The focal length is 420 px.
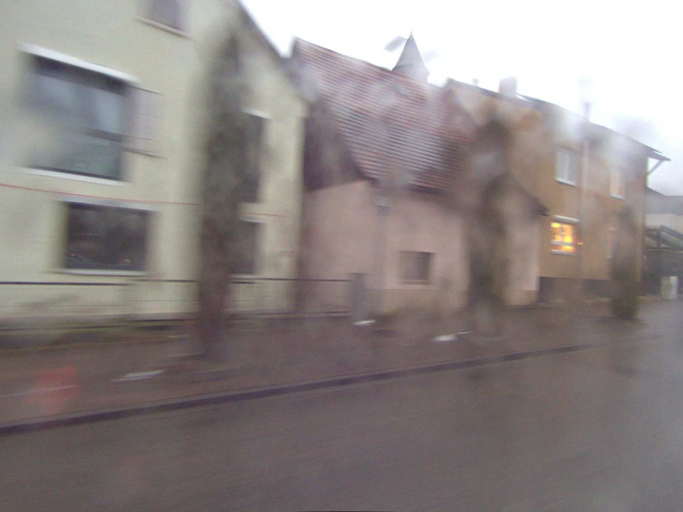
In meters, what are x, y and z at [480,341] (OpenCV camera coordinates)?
(2.50, 1.47, 7.50)

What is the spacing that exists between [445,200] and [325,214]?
346 cm

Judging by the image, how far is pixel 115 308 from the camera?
9059 millimetres

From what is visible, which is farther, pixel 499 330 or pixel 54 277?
pixel 54 277

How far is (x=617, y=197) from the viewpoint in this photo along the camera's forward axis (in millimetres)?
17676

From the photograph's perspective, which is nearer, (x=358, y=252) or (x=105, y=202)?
(x=105, y=202)

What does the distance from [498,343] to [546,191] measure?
9.26 m

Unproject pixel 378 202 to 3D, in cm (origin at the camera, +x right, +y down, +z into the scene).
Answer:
(90, -123, 1002)

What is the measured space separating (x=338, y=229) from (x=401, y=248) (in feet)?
5.90

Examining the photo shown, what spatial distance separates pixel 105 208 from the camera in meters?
8.98

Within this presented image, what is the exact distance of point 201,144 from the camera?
5.21 m

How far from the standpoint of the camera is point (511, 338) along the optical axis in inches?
314

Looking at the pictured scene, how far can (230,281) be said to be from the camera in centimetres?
537

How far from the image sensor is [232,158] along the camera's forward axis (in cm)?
527

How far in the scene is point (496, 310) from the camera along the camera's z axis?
7576mm

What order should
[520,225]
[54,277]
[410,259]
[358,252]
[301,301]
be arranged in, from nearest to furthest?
[54,277] → [358,252] → [410,259] → [301,301] → [520,225]

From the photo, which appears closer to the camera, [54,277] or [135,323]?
[135,323]

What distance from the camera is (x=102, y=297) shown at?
8.93 m

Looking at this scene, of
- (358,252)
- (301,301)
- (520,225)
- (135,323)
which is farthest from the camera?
(520,225)

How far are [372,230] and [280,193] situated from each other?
273 centimetres

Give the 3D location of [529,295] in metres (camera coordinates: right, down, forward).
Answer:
(6.47, 1.29, 14.33)

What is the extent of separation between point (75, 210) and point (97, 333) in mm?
2881

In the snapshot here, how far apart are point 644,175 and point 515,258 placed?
982 cm
